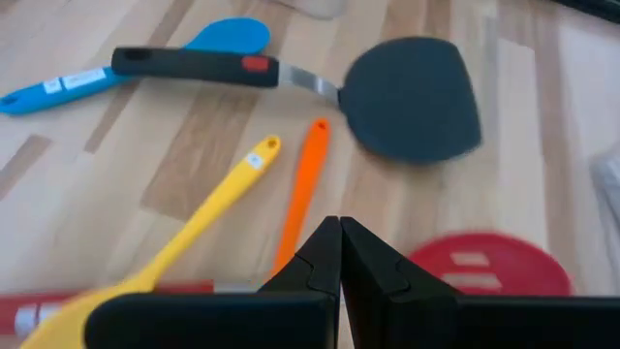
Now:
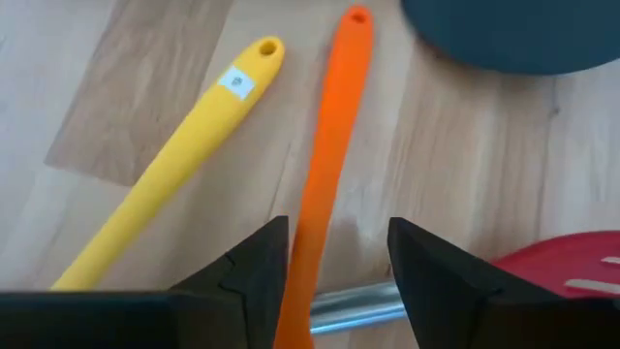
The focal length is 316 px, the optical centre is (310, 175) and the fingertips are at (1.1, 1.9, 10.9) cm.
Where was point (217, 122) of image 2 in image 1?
[242, 182]
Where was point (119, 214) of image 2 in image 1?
[179, 236]
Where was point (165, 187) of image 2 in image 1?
[210, 219]
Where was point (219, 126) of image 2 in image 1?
[244, 184]
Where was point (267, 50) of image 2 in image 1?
[271, 144]
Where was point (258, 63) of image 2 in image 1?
[266, 150]
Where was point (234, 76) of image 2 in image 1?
[253, 156]
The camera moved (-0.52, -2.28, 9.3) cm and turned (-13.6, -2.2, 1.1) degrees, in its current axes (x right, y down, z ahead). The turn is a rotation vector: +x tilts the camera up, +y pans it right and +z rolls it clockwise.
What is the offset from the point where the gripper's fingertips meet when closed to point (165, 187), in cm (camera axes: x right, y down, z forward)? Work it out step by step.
In image 1: (210, 219)
Lens distortion: small
Without the rotation = (210, 219) rotated by (13.6, 2.2, -1.1) degrees = (224, 145)
Parallax in x = 224 − 165 = 59 px
Pixels from centre = 224 − 310 = -86 px
Depth = (focal length × move right − pixels from centre × move ahead) ÷ parallax = (316 × (-0.52) − (-86) × 9.3) ÷ 59 = (-164.32 − (-799.8)) ÷ 59 = 635.48 ÷ 59 = 10.8 cm
Right of the camera = (x − centre x) × depth ÷ focal length = (165 − 310) × 10.8 ÷ 316 = -5.0 cm
Down from the camera = (y − centre y) × depth ÷ focal length = (187 − 175) × 10.8 ÷ 316 = 0.4 cm
Offset = (right, down, depth) − fingertips = (-5.0, 0.4, 10.8) − (1.1, 1.9, 10.9) = (-6.1, -1.5, -0.1) cm
Between the fingers? no
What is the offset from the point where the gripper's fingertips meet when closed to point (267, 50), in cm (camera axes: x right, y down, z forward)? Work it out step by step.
In image 1: (271, 144)
Lens distortion: small, but the point shifts too little to triangulate reliably
Depth ≈ 13.7 cm
Right of the camera = (x − centre x) × depth ÷ focal length = (267 − 310) × 13.7 ÷ 316 = -1.9 cm
Down from the camera = (y − centre y) × depth ÷ focal length = (50 − 175) × 13.7 ÷ 316 = -5.4 cm
Offset = (right, down, depth) − fingertips = (-1.9, -5.4, 13.7) − (1.1, 1.9, 10.9) = (-3.0, -7.3, 2.8) cm
Between the fingers? no
